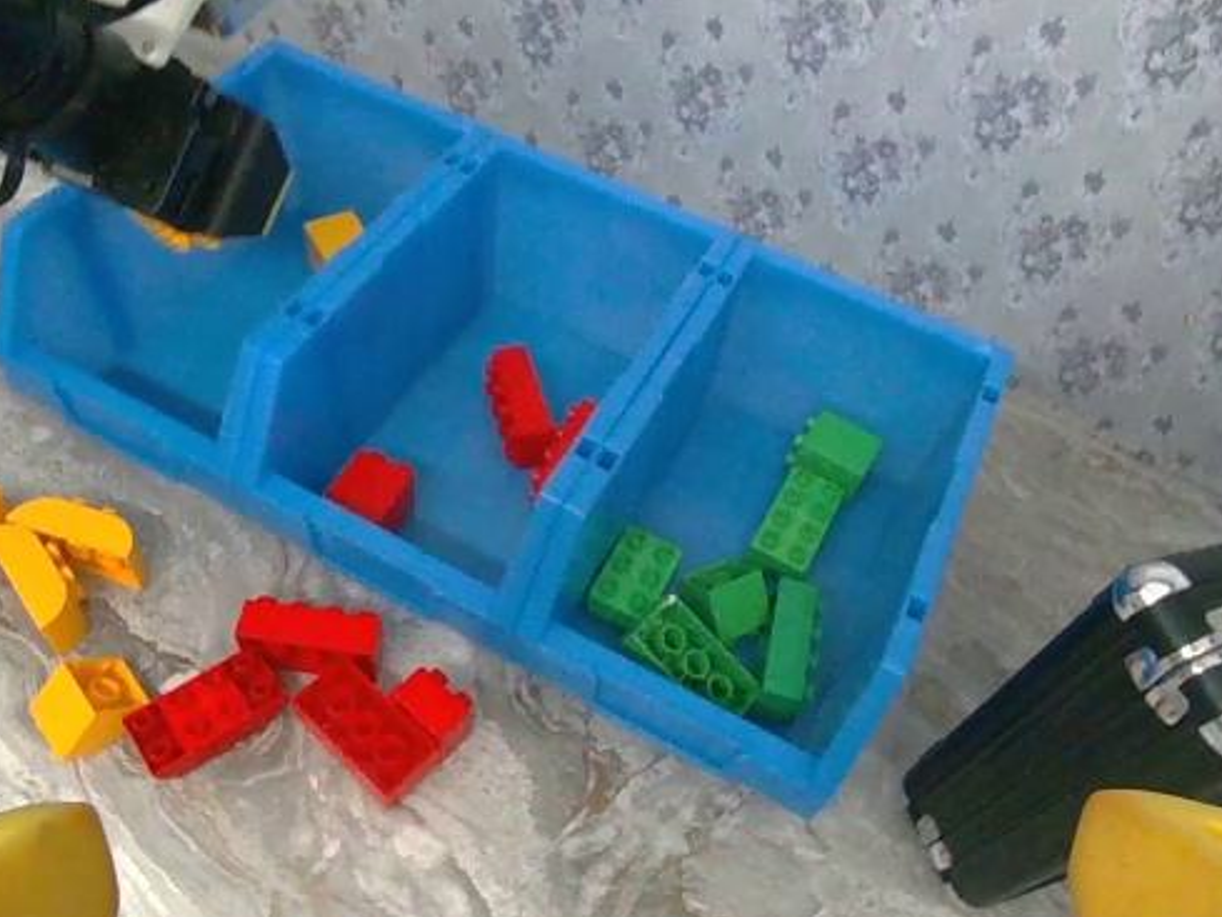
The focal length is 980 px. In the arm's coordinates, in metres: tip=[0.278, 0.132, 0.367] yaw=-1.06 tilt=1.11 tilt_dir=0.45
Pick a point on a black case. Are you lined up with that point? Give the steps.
Black case: at (1218, 680)
Where the gripper would land, going straight down: below the image
Error right in the image ≈ 0.195 m
Error up in the image ≈ 0.092 m
Image right, in the arm's axes = (cos(yaw), sin(yaw)) = (cos(-1.06), sin(-1.06)) = (0.489, -0.872)
Image up, in the arm's axes = (-sin(yaw), cos(yaw)) = (0.872, 0.489)
Move = error right × image right + error up × image up = 0.195 × (0.489, -0.872) + 0.092 × (0.872, 0.489) = (0.176, -0.125) m
Goal = tip + move = (0.278, 0.132) + (0.176, -0.125) = (0.454, 0.007) m
Distance to move = √(0.176² + (-0.125)²) = 0.216 m
Lined up (within 0.02 m)? 0.216 ≥ 0.02, so no
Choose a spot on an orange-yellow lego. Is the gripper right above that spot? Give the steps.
Orange-yellow lego: at (96, 538)
Where the gripper would land, going straight down: below the image
Error right in the image ≈ -0.199 m
Error up in the image ≈ 0.236 m
Image right, in the arm's axes = (cos(yaw), sin(yaw)) = (cos(-1.06), sin(-1.06)) = (0.489, -0.872)
Image up, in the arm's axes = (-sin(yaw), cos(yaw)) = (0.872, 0.489)
Move = error right × image right + error up × image up = -0.199 × (0.489, -0.872) + 0.236 × (0.872, 0.489) = (0.108, 0.289) m
Goal = tip + move = (0.278, 0.132) + (0.108, 0.289) = (0.386, 0.421) m
Distance to move = √(0.108² + 0.289²) = 0.309 m
Lined up (within 0.02 m)? 0.309 ≥ 0.02, so no
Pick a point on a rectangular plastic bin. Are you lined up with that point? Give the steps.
Rectangular plastic bin: at (263, 348)
Where the gripper would land, going straight down: below the image
Error right in the image ≈ -0.117 m
Error up in the image ≈ 0.286 m
Image right, in the arm's axes = (cos(yaw), sin(yaw)) = (cos(-1.06), sin(-1.06)) = (0.489, -0.872)
Image up, in the arm's axes = (-sin(yaw), cos(yaw)) = (0.872, 0.489)
Move = error right × image right + error up × image up = -0.117 × (0.489, -0.872) + 0.286 × (0.872, 0.489) = (0.192, 0.242) m
Goal = tip + move = (0.278, 0.132) + (0.192, 0.242) = (0.470, 0.374) m
Distance to move = √(0.192² + 0.242²) = 0.309 m
Lined up (within 0.02 m)? 0.309 ≥ 0.02, so no
